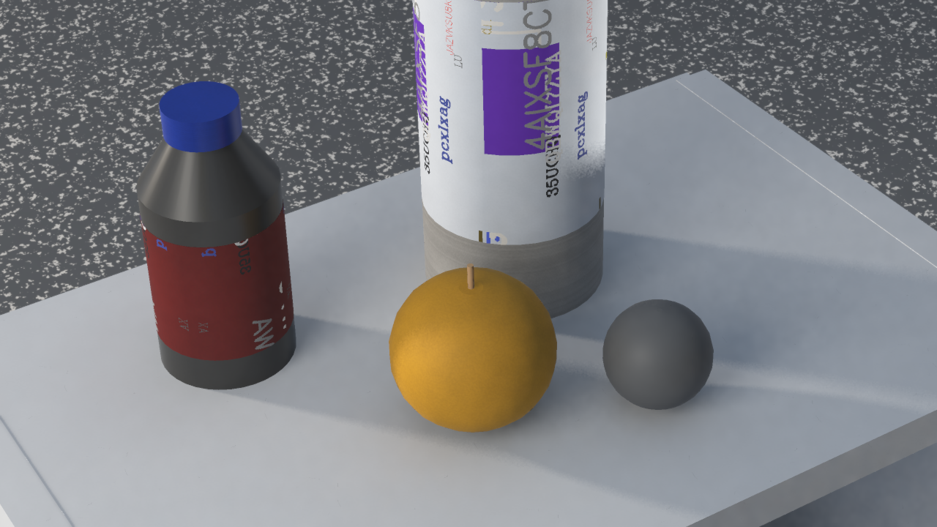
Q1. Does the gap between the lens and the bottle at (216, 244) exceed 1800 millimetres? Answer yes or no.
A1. No

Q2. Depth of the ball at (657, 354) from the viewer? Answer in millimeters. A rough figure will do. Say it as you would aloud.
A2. Seven hundred sixty-nine millimetres

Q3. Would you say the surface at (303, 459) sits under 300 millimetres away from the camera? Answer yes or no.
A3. No

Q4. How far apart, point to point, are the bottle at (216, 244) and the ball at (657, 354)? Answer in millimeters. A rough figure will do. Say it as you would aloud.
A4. One hundred seventy-two millimetres

